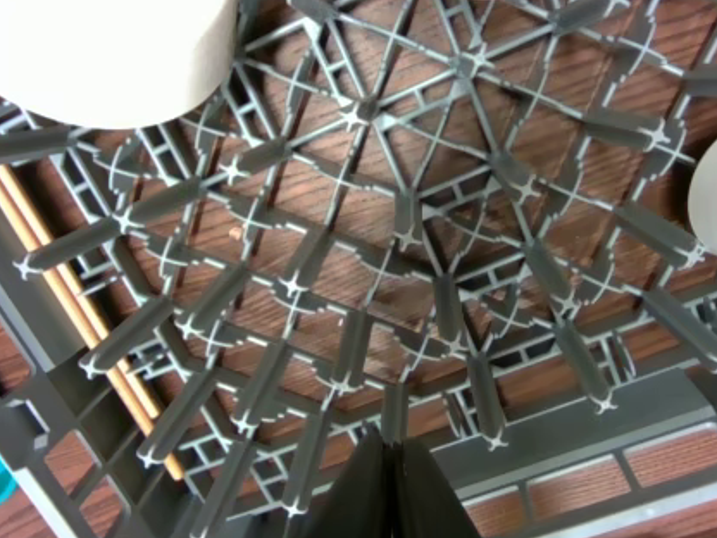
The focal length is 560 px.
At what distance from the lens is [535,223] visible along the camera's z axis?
305 millimetres

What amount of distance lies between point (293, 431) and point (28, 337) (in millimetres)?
162

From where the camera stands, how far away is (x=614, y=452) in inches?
11.29

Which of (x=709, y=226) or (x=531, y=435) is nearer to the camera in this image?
(x=709, y=226)

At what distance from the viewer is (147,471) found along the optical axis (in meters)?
0.350

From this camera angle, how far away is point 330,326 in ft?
1.125

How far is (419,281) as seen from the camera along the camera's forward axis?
0.327m

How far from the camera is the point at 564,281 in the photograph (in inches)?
10.14

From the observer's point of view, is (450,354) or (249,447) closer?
(450,354)

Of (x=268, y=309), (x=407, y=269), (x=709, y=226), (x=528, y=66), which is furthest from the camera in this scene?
(x=268, y=309)

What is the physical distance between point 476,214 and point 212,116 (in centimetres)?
14.9

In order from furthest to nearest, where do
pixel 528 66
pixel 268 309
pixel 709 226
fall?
1. pixel 268 309
2. pixel 528 66
3. pixel 709 226

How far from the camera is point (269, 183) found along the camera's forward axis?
0.310 m

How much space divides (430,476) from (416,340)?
259 millimetres

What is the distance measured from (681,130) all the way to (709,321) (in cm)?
11.4

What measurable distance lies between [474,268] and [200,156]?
16.3 centimetres

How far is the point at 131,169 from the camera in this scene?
0.306 meters

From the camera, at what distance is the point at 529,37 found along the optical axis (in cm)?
27.0

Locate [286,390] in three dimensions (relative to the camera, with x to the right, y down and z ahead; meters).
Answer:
(-0.045, 0.078, 0.362)

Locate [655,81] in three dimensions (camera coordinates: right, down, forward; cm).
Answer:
(15.5, -9.7, 27.9)

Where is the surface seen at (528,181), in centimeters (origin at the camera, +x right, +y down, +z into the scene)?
(7.6, -3.9, 24.7)

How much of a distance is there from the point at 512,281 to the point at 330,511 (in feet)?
0.858
